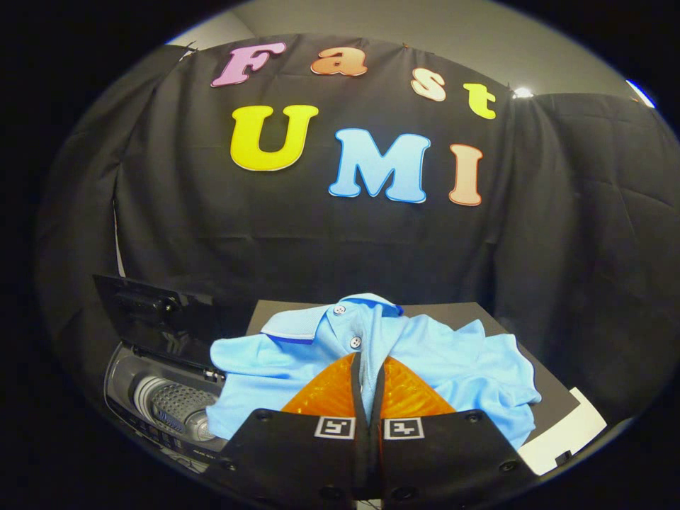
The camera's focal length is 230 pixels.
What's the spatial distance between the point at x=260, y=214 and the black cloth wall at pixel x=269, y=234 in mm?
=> ~89 mm
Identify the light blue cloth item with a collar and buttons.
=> It is a collared shirt.
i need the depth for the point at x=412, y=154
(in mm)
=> ~773 mm
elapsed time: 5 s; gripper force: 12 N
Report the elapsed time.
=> 5 s
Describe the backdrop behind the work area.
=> The backdrop is dark fabric hung like a curtain, with colourful letters on it.
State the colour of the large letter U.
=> The letter U is yellow.
